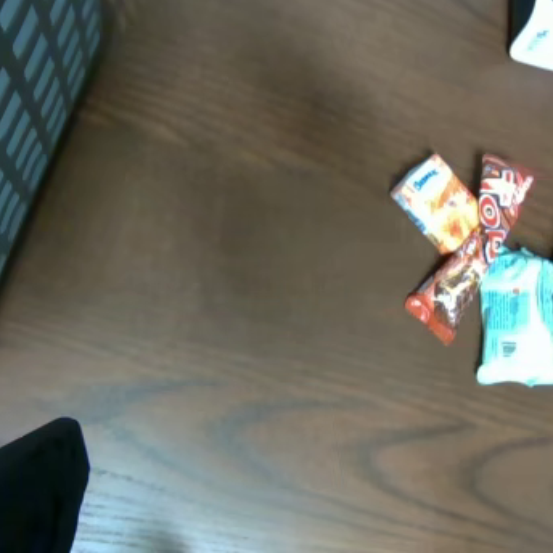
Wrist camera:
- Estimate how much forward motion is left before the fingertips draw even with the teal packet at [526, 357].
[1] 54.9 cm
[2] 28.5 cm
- [2] 28.5 cm
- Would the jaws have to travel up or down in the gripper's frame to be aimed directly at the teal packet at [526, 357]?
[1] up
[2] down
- [2] down
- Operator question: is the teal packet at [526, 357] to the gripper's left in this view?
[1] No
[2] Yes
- [1] No
